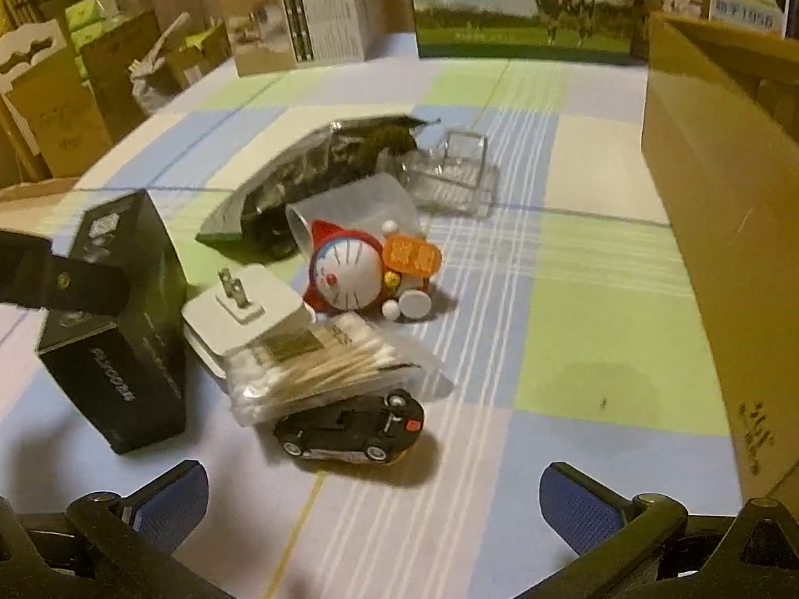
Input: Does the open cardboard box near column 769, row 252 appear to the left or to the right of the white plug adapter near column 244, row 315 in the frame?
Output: right
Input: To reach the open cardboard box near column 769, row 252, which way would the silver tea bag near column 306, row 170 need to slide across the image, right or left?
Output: right
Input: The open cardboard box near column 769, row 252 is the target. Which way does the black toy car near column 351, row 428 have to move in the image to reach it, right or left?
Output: right
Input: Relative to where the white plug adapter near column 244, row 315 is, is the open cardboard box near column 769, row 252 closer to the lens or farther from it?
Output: closer
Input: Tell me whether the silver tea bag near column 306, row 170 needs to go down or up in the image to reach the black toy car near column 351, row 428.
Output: down
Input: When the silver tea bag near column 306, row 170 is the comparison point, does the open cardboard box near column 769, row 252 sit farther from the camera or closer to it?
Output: closer
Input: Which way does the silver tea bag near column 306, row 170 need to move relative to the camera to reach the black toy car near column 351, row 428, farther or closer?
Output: closer
